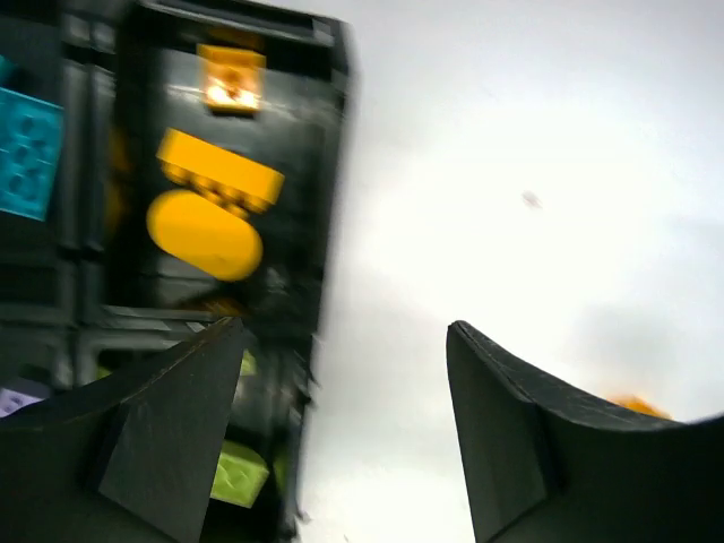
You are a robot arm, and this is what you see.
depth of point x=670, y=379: 41.0 cm.
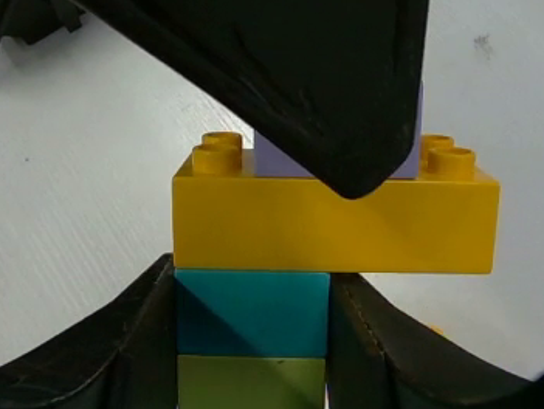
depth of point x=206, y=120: 38.6 cm.
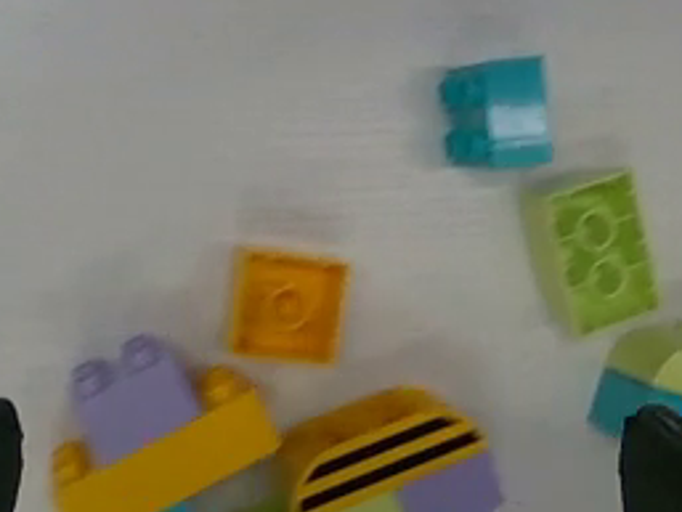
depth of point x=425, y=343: 33.5 cm.
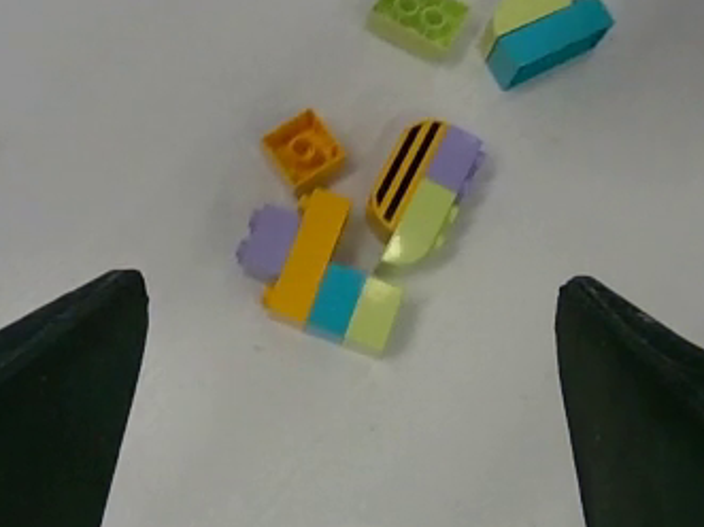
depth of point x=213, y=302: 41.6 cm.
